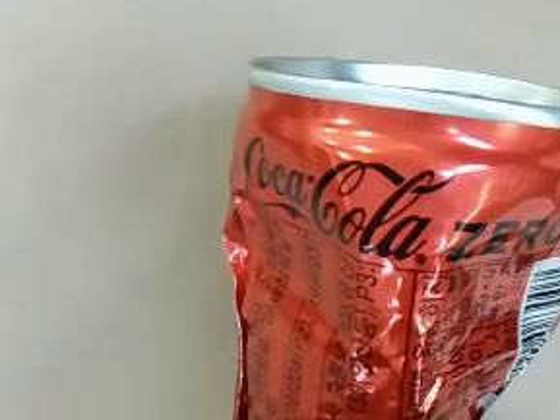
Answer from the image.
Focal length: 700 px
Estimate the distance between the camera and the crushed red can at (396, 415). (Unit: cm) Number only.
9.6
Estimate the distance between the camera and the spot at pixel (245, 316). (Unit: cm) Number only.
10.8
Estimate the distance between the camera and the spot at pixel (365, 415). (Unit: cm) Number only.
9.7
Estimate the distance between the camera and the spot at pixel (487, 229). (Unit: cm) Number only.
9.2
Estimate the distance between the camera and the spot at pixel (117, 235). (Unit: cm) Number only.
16.3
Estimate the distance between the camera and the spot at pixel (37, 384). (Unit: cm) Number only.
16.6
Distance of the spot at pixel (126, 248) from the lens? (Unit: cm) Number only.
16.3
